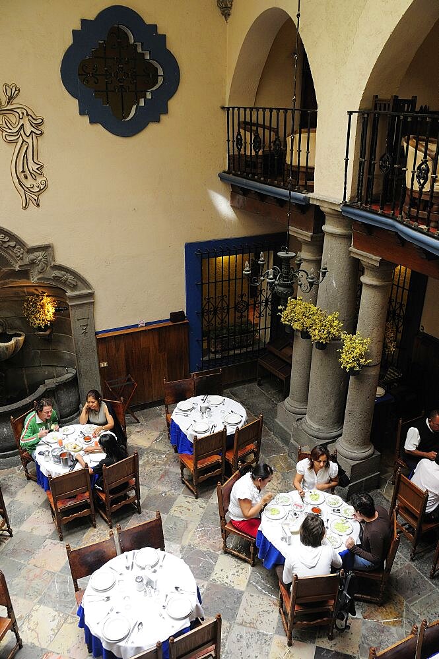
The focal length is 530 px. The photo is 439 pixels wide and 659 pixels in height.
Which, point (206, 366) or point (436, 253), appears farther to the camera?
point (206, 366)

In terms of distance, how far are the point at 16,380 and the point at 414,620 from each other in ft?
22.4

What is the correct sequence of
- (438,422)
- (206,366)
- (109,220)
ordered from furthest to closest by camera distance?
(206,366) → (109,220) → (438,422)

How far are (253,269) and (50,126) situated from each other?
158 inches

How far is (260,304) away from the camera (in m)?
8.75

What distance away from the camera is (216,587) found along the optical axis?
539 centimetres

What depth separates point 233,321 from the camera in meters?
9.43

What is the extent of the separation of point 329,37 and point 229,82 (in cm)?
249

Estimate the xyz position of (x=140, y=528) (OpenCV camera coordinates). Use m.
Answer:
(-0.73, 1.84, 4.92)

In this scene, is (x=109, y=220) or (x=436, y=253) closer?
(x=436, y=253)

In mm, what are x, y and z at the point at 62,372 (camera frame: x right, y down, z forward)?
(-2561, 705, 8719)

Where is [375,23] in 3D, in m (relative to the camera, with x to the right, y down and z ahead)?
(1.42, -2.78, 4.85)

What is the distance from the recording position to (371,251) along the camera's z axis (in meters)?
5.62

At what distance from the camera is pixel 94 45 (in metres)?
6.73

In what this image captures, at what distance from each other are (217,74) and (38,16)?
2498mm

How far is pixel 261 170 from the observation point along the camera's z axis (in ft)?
24.3

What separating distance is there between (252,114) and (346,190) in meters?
2.95

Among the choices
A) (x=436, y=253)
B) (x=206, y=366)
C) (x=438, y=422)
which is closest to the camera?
(x=436, y=253)

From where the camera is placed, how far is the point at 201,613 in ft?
14.8

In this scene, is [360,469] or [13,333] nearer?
[360,469]

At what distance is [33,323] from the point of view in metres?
8.42

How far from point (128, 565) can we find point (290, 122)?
262 inches

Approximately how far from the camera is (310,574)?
4629mm
